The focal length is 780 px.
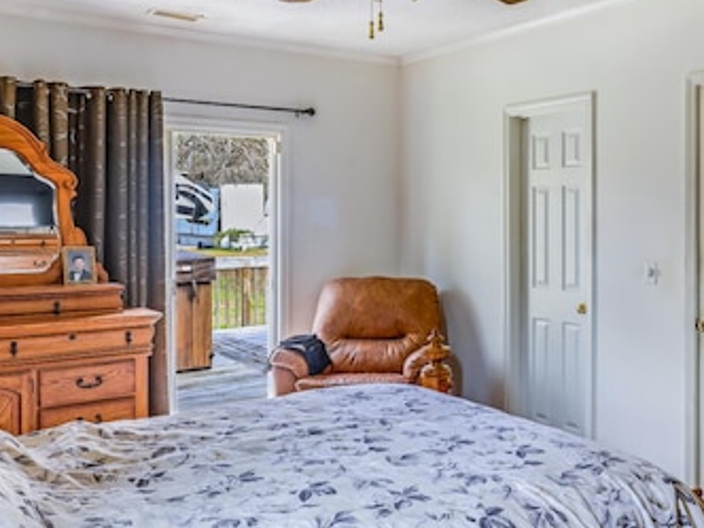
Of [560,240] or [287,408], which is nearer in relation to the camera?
[287,408]

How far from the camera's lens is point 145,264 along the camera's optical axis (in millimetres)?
4590

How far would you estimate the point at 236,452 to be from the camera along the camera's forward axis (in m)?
2.28

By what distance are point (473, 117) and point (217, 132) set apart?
5.21ft

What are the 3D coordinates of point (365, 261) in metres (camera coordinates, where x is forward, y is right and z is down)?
(5.47, 0.11, -0.02)

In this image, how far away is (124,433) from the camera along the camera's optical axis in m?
2.53

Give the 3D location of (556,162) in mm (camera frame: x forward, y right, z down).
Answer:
(4356, 1179, -586)

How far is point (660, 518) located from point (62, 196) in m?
3.50

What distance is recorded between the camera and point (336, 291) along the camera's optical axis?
5.02 meters

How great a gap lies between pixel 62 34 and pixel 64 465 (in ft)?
9.71

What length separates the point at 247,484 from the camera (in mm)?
1995

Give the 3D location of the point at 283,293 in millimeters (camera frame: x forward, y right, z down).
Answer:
(5189, -429, 189)

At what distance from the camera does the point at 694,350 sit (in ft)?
11.4

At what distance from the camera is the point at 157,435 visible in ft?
8.22

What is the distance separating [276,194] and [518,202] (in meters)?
1.57

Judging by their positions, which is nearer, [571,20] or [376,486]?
[376,486]

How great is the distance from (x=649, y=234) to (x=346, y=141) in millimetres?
2343

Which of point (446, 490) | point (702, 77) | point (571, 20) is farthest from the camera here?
point (571, 20)

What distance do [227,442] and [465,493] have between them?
2.70 ft

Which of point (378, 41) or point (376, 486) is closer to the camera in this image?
point (376, 486)

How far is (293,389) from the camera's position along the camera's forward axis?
458 cm

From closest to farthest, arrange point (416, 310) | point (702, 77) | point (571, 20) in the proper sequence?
1. point (702, 77)
2. point (571, 20)
3. point (416, 310)

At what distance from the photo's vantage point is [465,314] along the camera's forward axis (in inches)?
197
